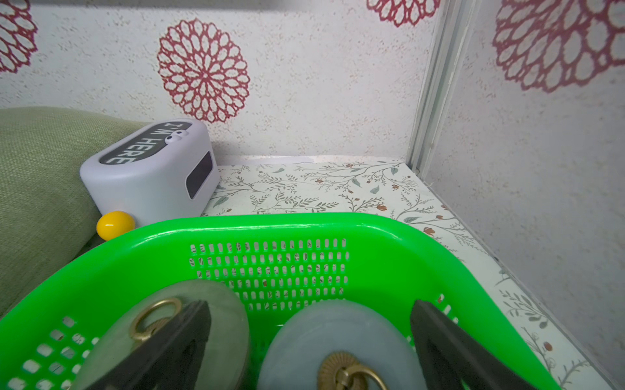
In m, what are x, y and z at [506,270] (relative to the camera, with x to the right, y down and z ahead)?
(0.234, 0.089, 0.260)

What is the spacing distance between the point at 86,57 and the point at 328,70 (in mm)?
449

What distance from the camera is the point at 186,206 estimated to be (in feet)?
0.937

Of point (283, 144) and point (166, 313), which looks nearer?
point (166, 313)

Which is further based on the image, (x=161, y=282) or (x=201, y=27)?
(x=201, y=27)

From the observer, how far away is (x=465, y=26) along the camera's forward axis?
15.47 inches

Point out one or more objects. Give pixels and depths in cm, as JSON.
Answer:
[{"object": "pale grey-blue canister", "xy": [338, 337], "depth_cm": 11.1}, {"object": "white rounded plastic box", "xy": [145, 182], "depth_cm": 23.8}]

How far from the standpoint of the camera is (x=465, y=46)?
39.6cm

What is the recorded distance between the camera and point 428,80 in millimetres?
458

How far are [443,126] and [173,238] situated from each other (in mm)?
509

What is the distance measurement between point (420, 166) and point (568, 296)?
320mm

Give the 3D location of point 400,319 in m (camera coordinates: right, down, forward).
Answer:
(0.072, 0.095, 0.173)

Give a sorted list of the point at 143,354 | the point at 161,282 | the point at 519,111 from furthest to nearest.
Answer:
the point at 519,111 > the point at 161,282 > the point at 143,354

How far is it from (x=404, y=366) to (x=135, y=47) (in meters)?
0.570

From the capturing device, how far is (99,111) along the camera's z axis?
0.446m

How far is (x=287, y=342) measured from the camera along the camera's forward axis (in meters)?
0.112

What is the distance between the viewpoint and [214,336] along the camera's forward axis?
12.0 centimetres

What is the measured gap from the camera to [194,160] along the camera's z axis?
0.309 metres
